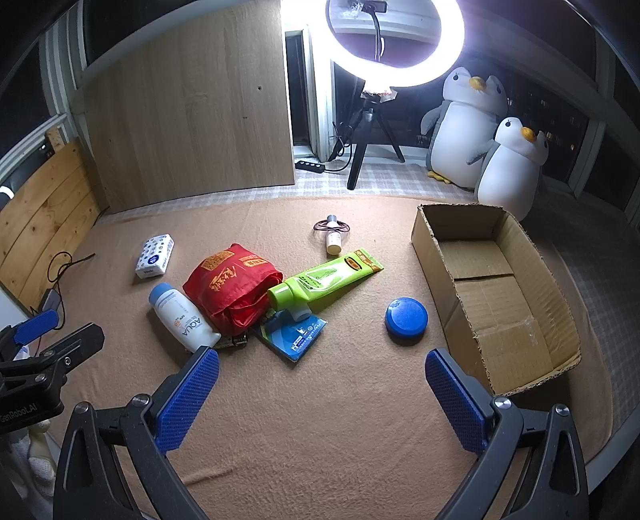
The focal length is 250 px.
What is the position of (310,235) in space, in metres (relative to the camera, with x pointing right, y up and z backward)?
(-0.016, 0.066, -0.375)

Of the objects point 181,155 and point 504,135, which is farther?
point 181,155

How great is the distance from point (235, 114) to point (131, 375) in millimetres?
472

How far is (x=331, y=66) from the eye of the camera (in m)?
0.368

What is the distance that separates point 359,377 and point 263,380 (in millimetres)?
102

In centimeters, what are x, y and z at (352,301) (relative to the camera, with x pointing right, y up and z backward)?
(3.8, -2.8, -29.8)

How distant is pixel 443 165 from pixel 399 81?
21.1 centimetres

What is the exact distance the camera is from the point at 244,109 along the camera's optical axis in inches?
14.58

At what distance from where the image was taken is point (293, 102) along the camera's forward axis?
0.463 meters

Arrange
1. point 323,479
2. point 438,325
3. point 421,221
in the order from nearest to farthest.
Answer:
point 323,479 < point 438,325 < point 421,221

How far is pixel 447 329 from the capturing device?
251mm

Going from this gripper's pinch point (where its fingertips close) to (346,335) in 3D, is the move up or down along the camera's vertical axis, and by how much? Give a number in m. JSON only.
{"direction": "down", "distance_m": 0.028}

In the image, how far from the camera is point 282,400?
22.9cm

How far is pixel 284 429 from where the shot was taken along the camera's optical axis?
0.211 meters

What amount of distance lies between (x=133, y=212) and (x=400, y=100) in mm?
720

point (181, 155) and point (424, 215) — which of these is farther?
point (181, 155)

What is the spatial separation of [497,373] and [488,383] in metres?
0.085

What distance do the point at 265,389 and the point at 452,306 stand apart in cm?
21.5

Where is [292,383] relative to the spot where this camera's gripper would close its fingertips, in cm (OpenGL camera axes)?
(-3.1, -7.3, -11.1)

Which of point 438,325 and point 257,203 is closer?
point 438,325

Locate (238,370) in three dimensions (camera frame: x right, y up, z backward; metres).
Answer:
(-0.092, -0.103, -0.251)

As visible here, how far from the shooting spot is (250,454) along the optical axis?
7.61 inches

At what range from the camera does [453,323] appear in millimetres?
235

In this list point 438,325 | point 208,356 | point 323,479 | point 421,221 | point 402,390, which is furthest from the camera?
point 421,221

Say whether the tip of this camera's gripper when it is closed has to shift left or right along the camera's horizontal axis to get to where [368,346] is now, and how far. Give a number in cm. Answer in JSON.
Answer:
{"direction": "right", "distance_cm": 5.1}

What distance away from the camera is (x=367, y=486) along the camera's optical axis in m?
0.169

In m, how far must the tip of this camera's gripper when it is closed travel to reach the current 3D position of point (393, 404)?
0.147
